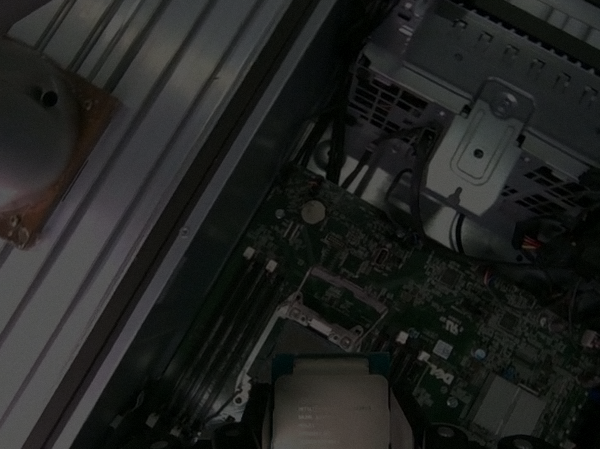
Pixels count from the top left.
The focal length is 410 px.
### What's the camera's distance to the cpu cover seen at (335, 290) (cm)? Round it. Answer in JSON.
{"answer_cm": 33}

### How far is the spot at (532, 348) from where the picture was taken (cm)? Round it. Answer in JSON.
{"answer_cm": 32}

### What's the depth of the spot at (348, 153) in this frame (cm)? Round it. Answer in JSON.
{"answer_cm": 36}

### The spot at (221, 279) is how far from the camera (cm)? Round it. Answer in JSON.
{"answer_cm": 33}

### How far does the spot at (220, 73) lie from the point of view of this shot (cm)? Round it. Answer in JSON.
{"answer_cm": 37}

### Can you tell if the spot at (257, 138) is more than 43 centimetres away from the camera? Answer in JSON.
{"answer": false}

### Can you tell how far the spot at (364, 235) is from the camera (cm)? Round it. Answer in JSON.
{"answer_cm": 33}

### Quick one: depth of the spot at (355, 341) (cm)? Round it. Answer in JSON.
{"answer_cm": 32}

